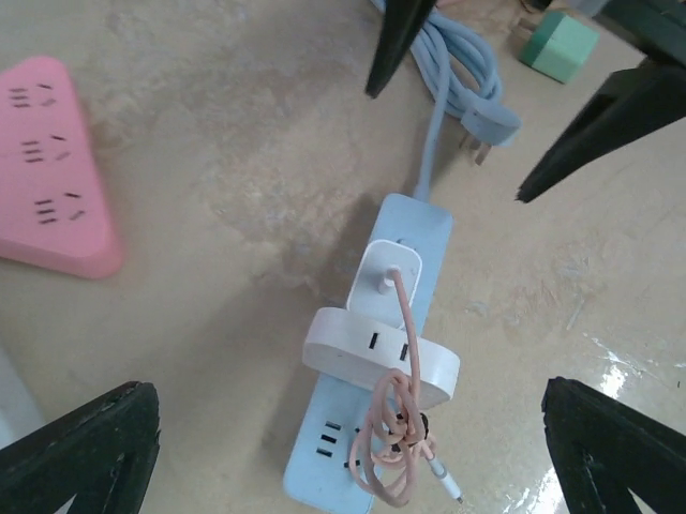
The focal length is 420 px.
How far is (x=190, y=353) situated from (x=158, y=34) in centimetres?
25.0

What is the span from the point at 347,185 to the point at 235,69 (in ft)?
0.428

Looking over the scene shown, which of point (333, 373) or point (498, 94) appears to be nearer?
point (333, 373)

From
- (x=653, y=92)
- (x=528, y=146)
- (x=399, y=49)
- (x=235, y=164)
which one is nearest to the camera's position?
(x=653, y=92)

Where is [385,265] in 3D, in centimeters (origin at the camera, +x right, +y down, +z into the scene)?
(1.9, 0.3, 19.2)

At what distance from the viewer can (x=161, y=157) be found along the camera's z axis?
283 mm

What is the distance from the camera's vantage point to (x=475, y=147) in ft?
1.000

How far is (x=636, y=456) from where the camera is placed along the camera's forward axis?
0.066m

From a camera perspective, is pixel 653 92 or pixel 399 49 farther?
pixel 399 49

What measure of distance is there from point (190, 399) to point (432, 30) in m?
0.305

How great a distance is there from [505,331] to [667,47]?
163 millimetres

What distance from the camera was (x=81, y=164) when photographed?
0.797 feet

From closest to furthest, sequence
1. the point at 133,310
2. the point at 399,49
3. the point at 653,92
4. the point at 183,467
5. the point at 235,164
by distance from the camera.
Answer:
the point at 653,92, the point at 399,49, the point at 183,467, the point at 133,310, the point at 235,164

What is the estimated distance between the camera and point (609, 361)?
255 mm

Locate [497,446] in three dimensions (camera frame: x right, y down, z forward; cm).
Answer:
(8.6, 10.5, 23.3)

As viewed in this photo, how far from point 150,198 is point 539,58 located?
12.17 inches

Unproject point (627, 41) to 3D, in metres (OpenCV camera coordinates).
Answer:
(0.110, -0.085, 0.161)

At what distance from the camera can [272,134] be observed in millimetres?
297

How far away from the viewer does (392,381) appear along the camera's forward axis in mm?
149

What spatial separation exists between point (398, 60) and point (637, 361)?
0.753 feet

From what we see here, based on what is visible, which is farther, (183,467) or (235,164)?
(235,164)

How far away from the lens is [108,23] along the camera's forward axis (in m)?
0.323

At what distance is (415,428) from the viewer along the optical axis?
0.480 feet
